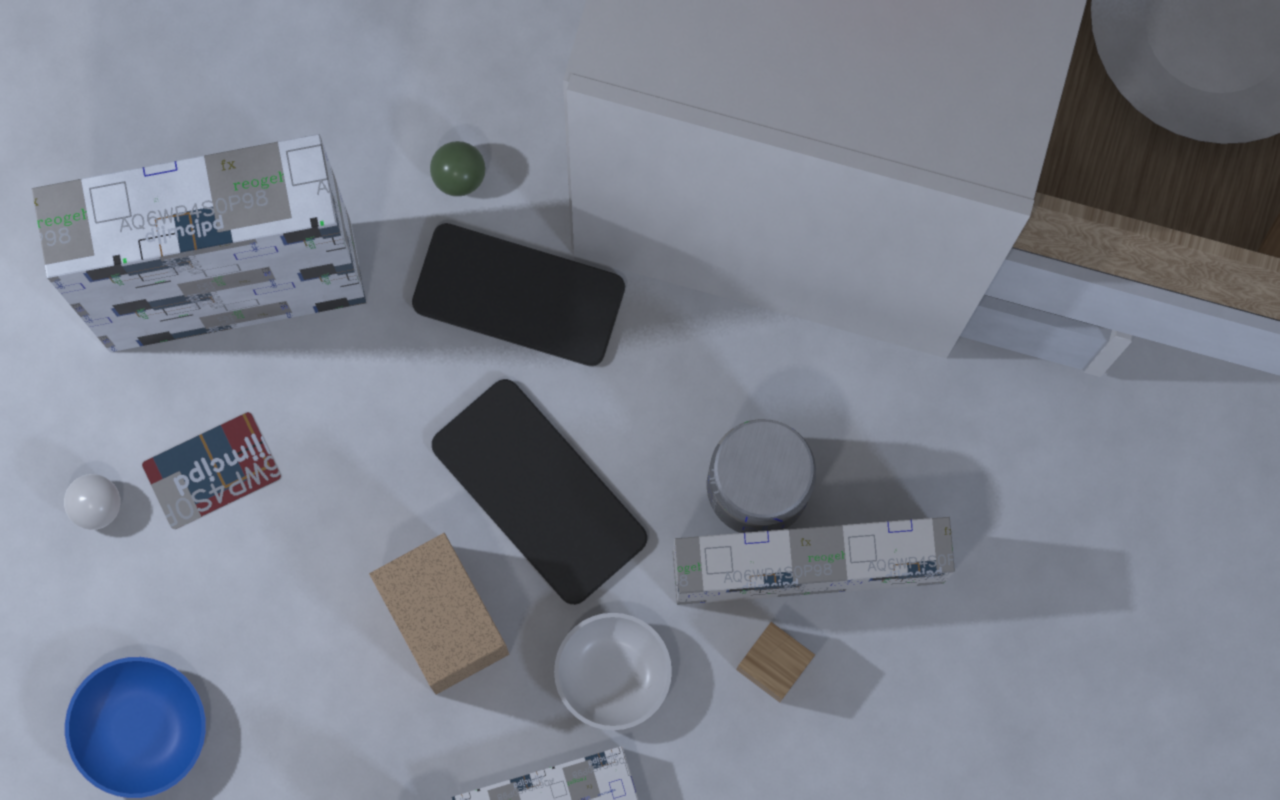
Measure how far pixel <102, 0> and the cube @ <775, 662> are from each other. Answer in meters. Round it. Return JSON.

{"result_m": 0.7}

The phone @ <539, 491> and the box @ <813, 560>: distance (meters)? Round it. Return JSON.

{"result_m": 0.2}

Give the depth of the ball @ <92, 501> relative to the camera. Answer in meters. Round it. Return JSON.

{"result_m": 2.5}

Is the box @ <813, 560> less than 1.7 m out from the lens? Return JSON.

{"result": false}

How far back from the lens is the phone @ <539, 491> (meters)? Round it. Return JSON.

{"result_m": 2.5}

